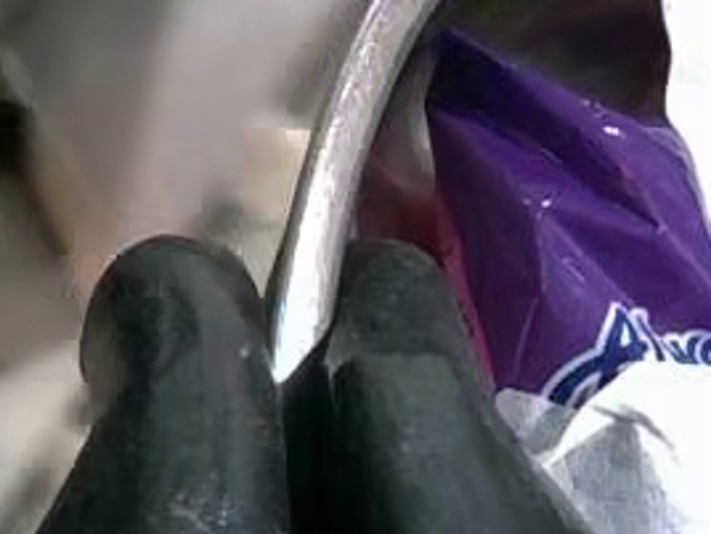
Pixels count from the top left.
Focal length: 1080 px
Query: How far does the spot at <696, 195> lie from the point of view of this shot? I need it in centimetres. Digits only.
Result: 13.1
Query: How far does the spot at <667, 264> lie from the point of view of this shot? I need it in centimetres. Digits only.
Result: 12.2
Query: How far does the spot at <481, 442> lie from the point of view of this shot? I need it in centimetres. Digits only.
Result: 6.8
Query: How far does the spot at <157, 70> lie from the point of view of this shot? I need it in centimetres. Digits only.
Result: 112.0
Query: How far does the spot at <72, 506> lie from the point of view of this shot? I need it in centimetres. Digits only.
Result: 6.3
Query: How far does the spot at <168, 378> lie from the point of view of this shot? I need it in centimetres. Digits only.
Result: 6.8
